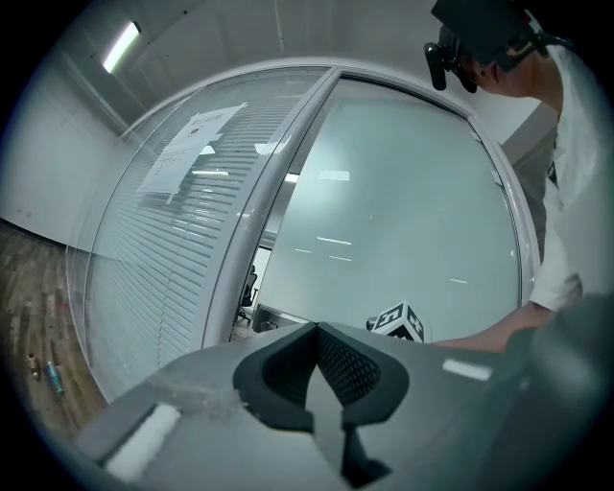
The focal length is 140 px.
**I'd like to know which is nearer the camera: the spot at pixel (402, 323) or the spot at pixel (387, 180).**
The closer one is the spot at pixel (402, 323).

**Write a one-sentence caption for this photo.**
A person wearing a headset stands beside a frosted glass panel, seen through a fisheye camera behind a gripper.

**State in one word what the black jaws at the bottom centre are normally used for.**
Gripping

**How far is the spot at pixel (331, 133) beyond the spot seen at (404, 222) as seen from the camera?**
10.3 centimetres, approximately.

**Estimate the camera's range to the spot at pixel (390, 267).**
The depth is 35.3 centimetres.

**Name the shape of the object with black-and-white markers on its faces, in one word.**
Cube

